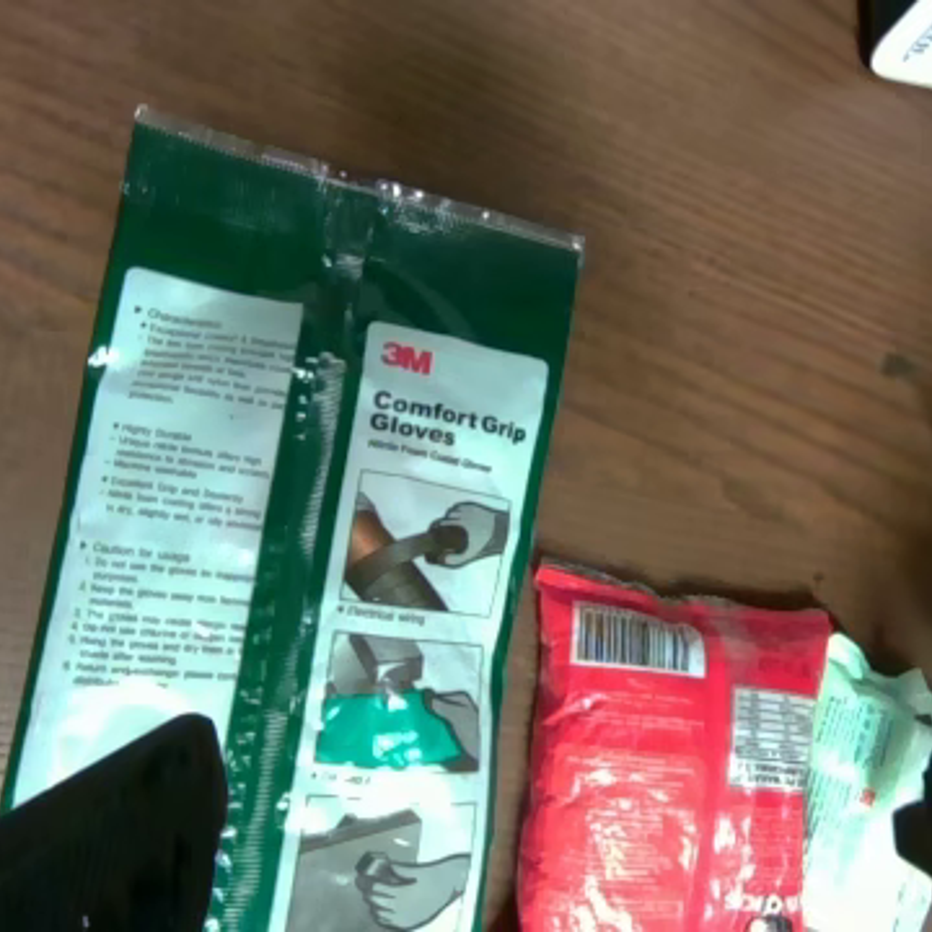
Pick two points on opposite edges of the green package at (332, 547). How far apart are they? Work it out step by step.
Physical span ≈ 13.2 cm
Opposite edges: (66, 496), (521, 584)
Span in pixels = √((521 - 66)² + (584 - 496)²) = 463 px
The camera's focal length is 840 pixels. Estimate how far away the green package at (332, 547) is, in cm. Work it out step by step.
Depth = focal length × physical span / span in pixels = 840 × 13.2 / 463 = 23.9 cm
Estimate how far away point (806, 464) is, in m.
0.331
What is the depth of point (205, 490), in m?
0.237
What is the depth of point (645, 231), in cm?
31.3
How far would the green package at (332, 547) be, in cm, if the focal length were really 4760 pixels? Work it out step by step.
Depth = focal length × physical span / span in pixels = 4760 × 13.2 / 463 = 135.7 cm
